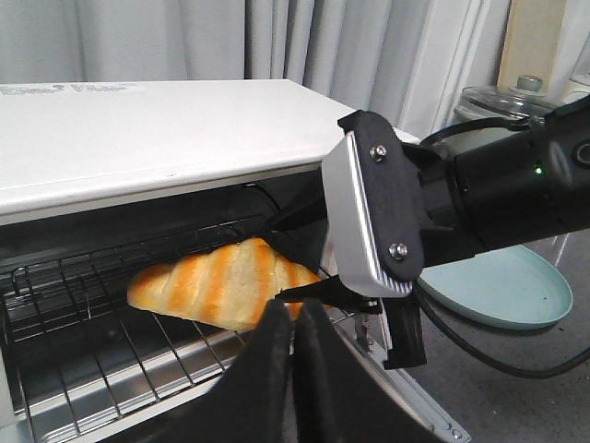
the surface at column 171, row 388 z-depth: 36.5 cm
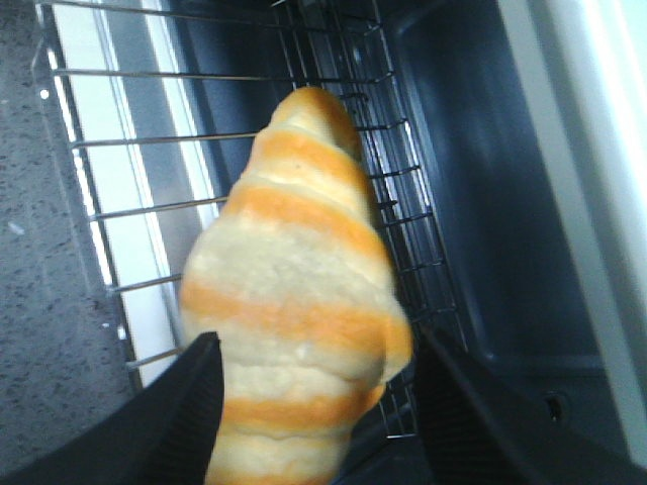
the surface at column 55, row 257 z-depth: 20.0 cm
